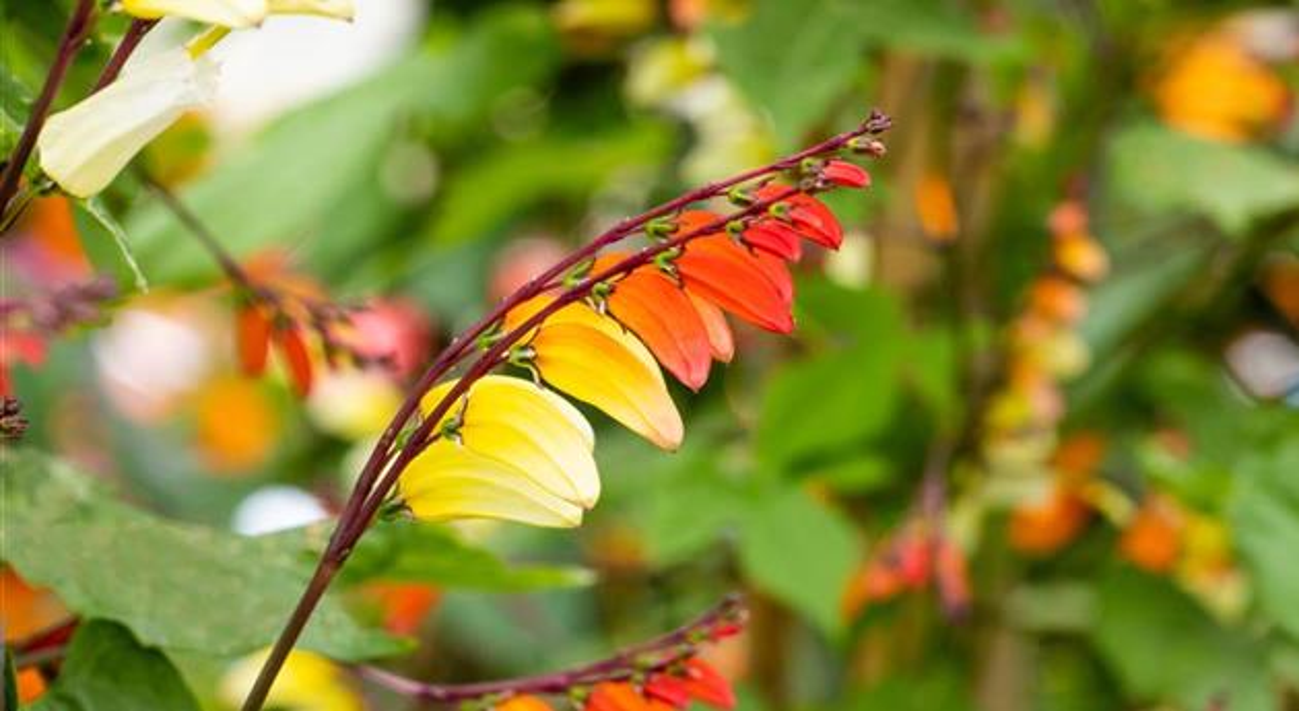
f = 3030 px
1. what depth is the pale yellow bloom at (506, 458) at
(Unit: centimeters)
about 32.1 centimeters
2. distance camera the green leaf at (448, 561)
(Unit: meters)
about 0.399 meters
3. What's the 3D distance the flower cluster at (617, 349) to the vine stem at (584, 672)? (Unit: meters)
about 0.045 meters
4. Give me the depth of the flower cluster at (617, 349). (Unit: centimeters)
about 32.3 centimeters
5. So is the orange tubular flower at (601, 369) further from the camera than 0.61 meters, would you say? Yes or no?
no
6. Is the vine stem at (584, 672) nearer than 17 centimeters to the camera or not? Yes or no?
no
